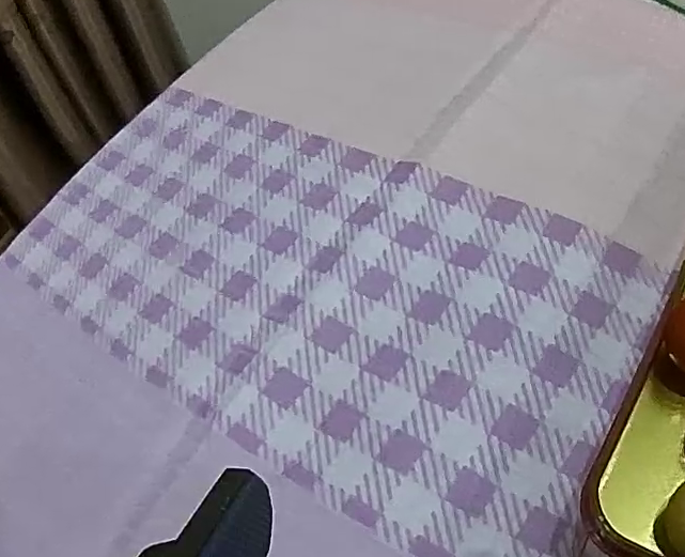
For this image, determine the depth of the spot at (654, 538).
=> 16.8 centimeters
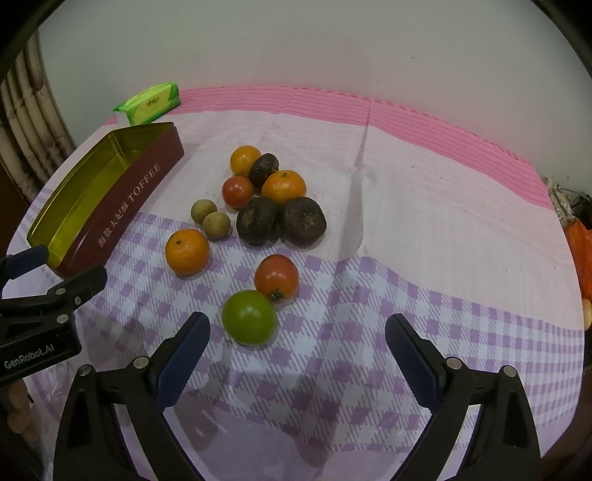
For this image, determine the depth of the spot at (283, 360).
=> 14.6 centimeters
